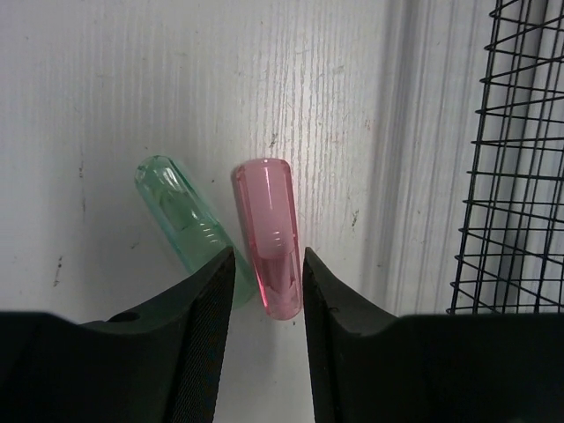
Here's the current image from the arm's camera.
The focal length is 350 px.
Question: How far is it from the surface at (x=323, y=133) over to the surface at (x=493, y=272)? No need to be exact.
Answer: 134 millimeters

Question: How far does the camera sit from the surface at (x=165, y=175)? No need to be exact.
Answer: 162 millimeters

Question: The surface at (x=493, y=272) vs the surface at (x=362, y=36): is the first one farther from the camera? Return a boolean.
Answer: True

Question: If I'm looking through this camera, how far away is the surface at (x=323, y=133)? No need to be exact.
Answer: 179 millimeters

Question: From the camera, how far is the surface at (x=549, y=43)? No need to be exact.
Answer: 187 millimeters

